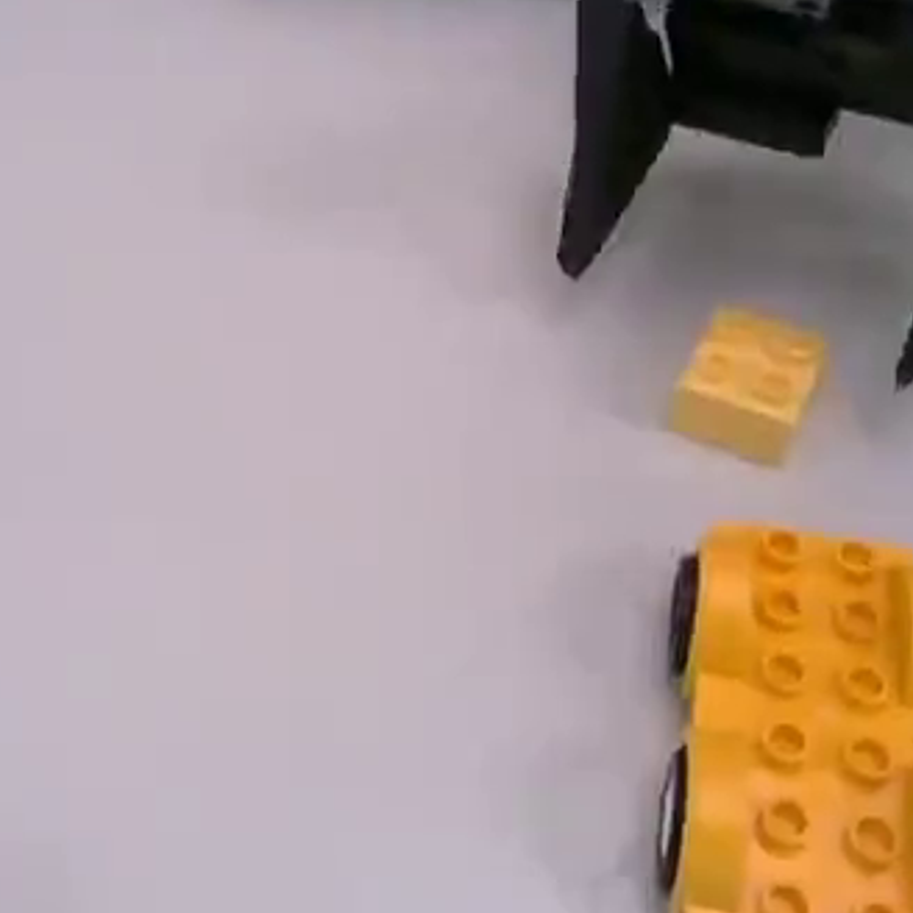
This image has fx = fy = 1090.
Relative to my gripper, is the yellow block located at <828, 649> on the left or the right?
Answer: Right for the yellow block located at <828, 649>.
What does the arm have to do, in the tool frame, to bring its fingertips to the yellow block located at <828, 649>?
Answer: Shift 0.091 meters right, 0.087 meters down and 0.110 meters forward.
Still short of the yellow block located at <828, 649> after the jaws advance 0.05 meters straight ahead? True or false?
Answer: True
